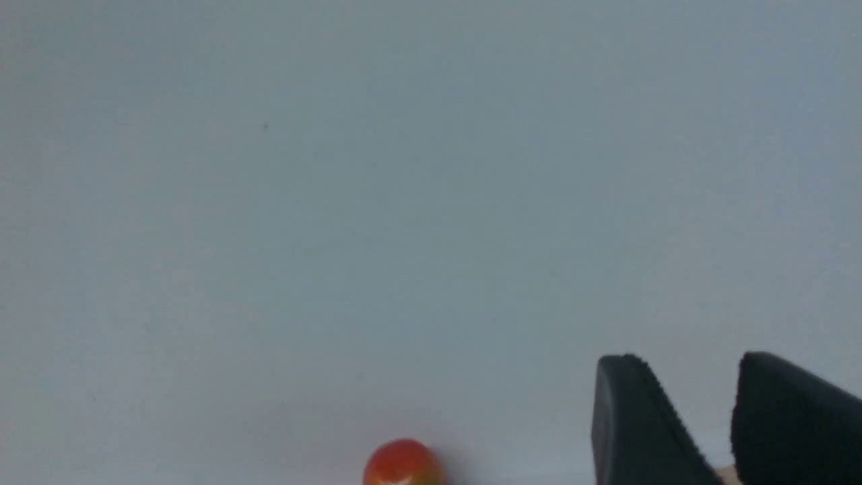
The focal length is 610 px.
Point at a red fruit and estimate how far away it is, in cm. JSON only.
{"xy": [402, 463], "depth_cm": 56.0}
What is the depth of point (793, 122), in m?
0.534
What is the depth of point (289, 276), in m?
0.612
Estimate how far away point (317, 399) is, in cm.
63.5
